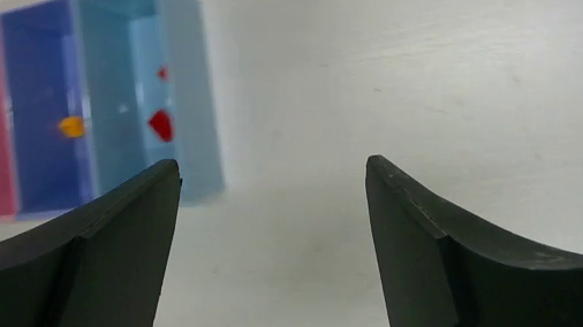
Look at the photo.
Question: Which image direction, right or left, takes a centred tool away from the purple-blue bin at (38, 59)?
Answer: right

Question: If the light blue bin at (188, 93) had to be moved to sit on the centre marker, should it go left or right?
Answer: right

